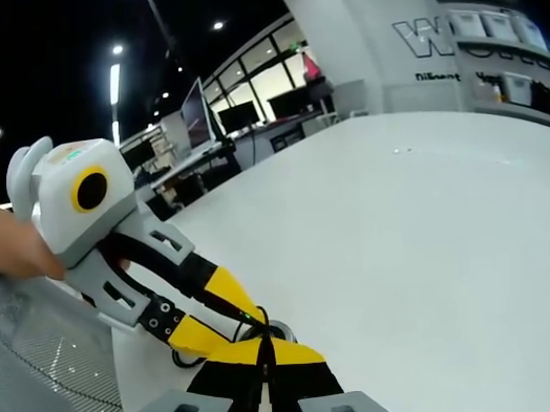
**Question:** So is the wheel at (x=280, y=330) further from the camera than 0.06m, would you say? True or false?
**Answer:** true

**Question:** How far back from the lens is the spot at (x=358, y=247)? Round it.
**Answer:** around 0.21m

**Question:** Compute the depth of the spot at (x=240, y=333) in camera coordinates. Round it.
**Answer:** around 0.16m

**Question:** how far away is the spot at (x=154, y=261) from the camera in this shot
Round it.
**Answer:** around 0.14m

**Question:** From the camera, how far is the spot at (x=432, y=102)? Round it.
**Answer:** around 0.79m

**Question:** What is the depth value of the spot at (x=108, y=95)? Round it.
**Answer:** around 2.43m

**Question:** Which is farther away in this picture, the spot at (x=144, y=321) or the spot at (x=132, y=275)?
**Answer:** the spot at (x=132, y=275)

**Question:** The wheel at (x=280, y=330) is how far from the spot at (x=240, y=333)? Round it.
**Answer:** around 0.05m

